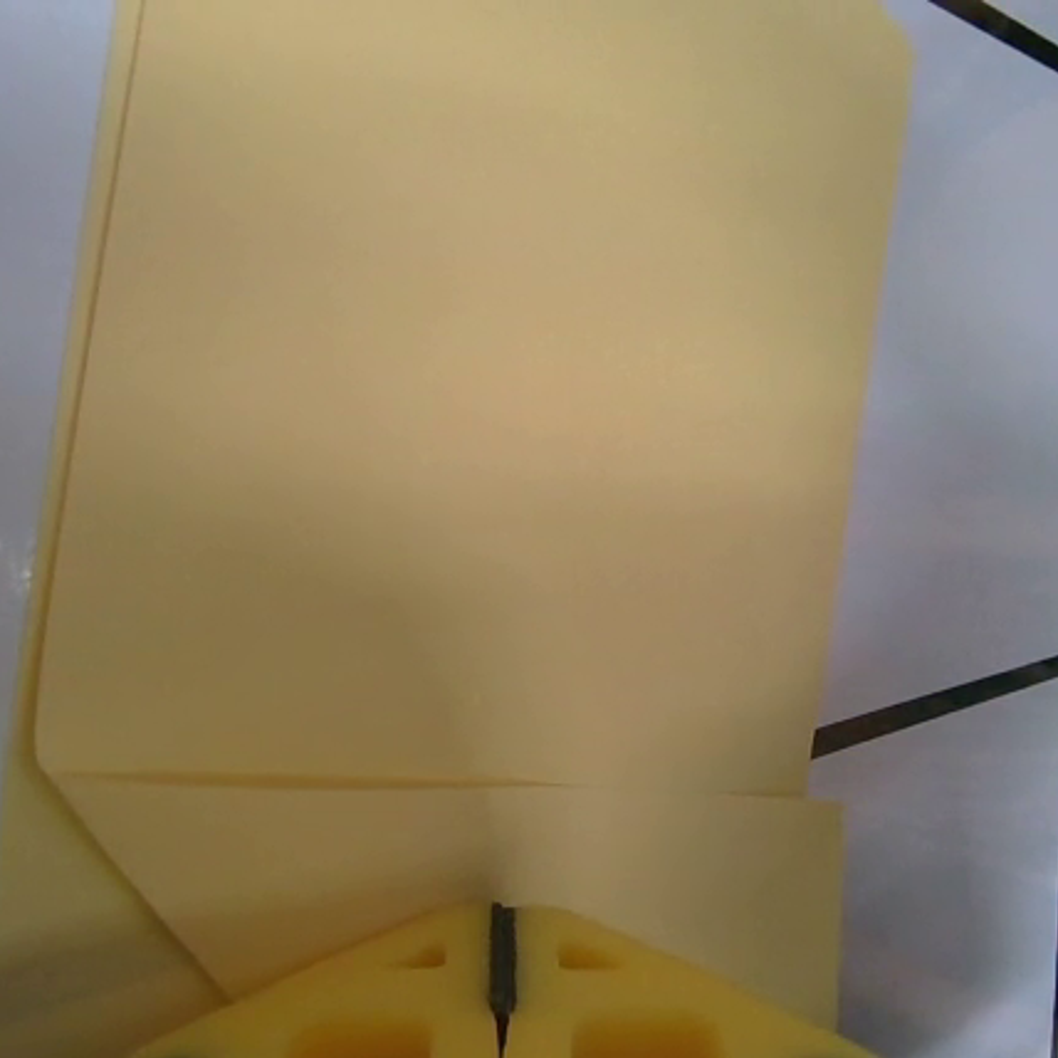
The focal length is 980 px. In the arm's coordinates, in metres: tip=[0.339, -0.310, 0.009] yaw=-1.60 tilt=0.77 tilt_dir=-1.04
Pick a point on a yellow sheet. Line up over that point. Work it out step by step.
Yellow sheet: pixel (473, 334)
Spot straight below the gripper: (486, 946)
Gap right in the image ≈ -0.002 m
Gap up in the image ≈ 0.058 m
Image right, in the arm's axes = (cos(yaw), sin(yaw)) = (cos(-1.60), sin(-1.60)) = (-0.029, -1.000)
Image up, in the arm's axes = (-sin(yaw), cos(yaw)) = (1.000, -0.029)
Move = gap right * image right + gap up * image up = -0.002 * (-0.029, -1.000) + 0.058 * (1.000, -0.029) = (0.058, 0.000) m
New position = tip + move = (0.339, -0.310) + (0.058, 0.000) = (0.397, -0.310) m
Length of the move = sqrt(0.058^2 + 0.000^2) = 0.058 m
Lined up before the move (within 0.02 m)? 0.058 >= 0.02, so no
